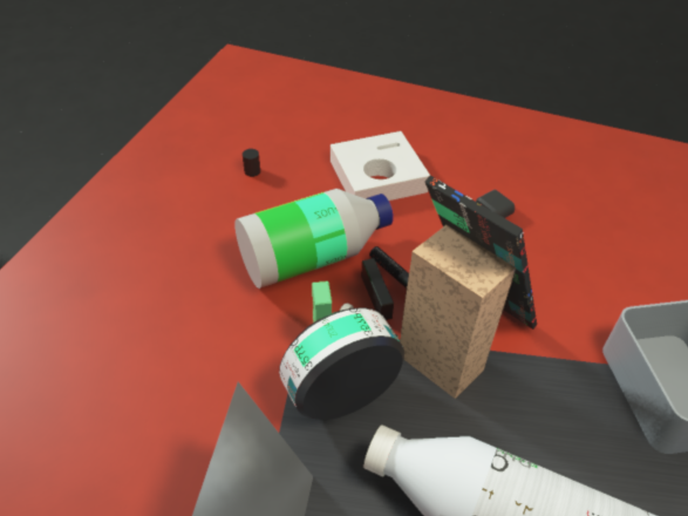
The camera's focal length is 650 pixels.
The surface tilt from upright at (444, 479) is 53 deg.
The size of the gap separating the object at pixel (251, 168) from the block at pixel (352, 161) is 7.3 cm.
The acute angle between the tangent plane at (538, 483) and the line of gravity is 76 deg.
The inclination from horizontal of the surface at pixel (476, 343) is 90 deg.
